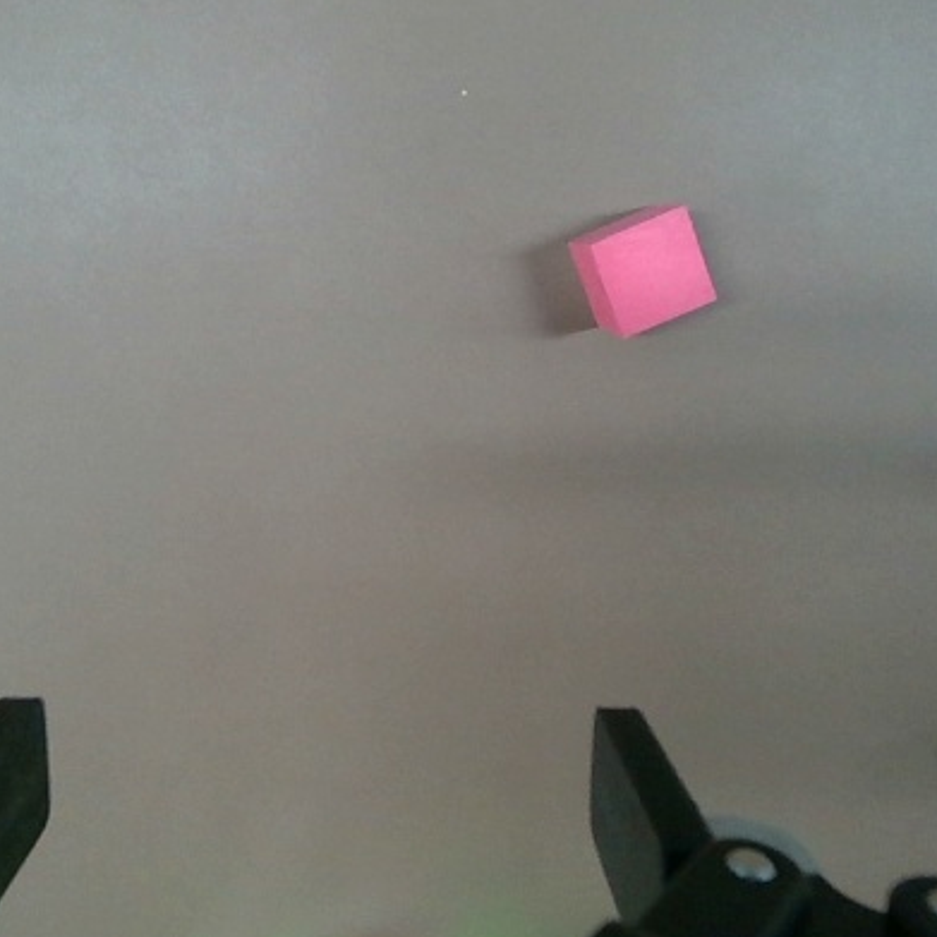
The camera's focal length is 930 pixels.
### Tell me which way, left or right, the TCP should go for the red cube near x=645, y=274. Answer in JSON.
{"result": "right"}

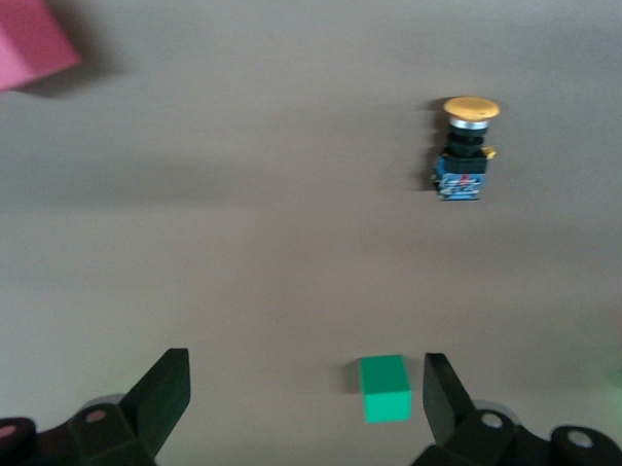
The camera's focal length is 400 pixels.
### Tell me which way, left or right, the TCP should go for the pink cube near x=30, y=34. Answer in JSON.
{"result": "left"}

